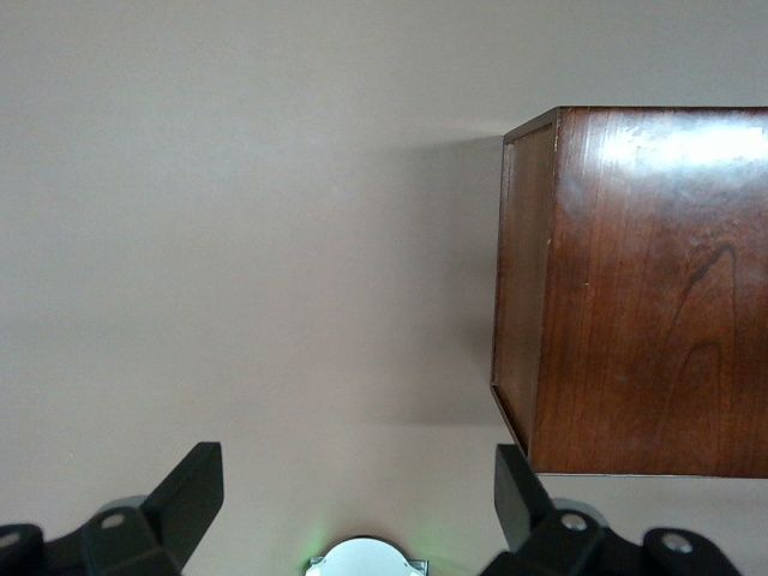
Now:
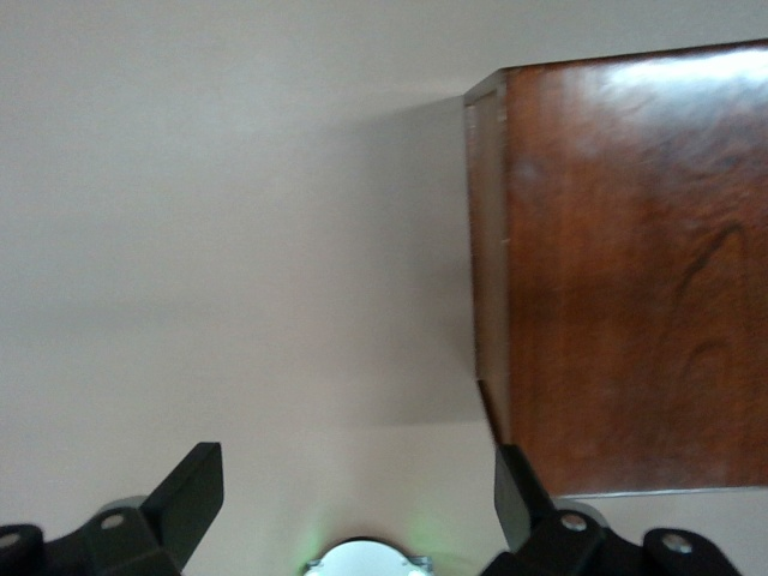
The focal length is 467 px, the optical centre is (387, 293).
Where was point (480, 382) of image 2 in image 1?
[495, 387]
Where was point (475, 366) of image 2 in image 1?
[491, 373]
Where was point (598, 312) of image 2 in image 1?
[617, 307]
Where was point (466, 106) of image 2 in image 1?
[505, 144]
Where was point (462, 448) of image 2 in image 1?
[471, 451]
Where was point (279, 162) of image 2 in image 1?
[340, 174]
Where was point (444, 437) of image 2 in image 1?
[456, 439]
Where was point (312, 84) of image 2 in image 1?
[378, 113]
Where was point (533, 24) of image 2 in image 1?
[565, 85]
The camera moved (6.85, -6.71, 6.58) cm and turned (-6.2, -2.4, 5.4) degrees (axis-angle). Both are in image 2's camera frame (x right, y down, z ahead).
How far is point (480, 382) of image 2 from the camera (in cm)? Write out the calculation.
Same point in image 1: (495, 387)
Lens distortion: small
With the camera's turn undone = (495, 387) rotated by (6.2, 2.4, -5.4) degrees = (520, 325)
Disparity in y = 325 - 382 = -57 px
Pixels from centre = 325 - 293 = 32 px
Depth = (focal length × move down - pixels from centre × move ahead) / disparity = (467 × (-6.71) - 32 × 6.58) / (-57) = (-3133.57 - 210.56) / (-57) = -3344.13 / (-57) = 58.7 cm
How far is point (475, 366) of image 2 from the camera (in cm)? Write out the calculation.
Same point in image 1: (491, 373)
Lens distortion: small
With the camera's turn undone = (491, 373) rotated by (6.2, 2.4, -5.4) degrees = (515, 311)
Disparity in y = 311 - 366 = -55 px
Pixels from centre = 311 - 293 = 18 px
Depth = (focal length × move down - pixels from centre × move ahead) / disparity = (467 × (-6.71) - 18 × 6.58) / (-55) = (-3133.57 - 118.44) / (-55) = -3252.01 / (-55) = 59.1 cm
